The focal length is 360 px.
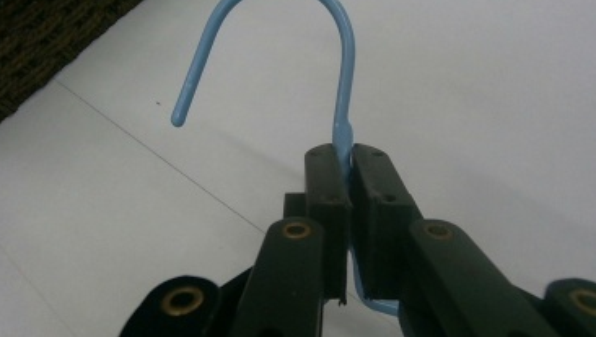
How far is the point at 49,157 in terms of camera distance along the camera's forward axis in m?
0.23

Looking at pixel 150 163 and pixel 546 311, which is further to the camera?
pixel 150 163

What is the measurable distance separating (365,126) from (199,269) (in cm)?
11.5

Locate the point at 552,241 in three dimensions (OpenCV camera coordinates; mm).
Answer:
(113, 33, 154)

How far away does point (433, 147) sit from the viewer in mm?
183

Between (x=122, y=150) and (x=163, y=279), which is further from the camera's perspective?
(x=122, y=150)

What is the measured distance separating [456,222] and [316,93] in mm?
105

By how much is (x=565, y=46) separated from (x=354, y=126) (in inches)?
5.12

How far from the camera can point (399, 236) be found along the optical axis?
7.5cm

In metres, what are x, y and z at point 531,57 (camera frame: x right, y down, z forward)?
(0.133, -0.063, 0.194)

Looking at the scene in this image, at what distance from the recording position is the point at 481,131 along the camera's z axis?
0.596ft

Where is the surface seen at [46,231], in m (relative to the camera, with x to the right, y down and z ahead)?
(-0.141, 0.036, 0.203)

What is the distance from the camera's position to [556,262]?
150 mm

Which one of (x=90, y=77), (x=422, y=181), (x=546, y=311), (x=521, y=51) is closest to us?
(x=546, y=311)

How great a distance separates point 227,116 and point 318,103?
56 millimetres

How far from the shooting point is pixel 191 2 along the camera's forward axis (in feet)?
0.87

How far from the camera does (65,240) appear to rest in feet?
0.65

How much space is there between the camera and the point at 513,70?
193 millimetres

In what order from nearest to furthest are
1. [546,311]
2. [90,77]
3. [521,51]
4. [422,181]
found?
[546,311]
[422,181]
[521,51]
[90,77]

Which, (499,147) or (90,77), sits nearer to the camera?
(499,147)

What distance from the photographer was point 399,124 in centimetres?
19.2

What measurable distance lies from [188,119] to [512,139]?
0.18m

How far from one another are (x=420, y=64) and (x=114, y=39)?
21.9 cm
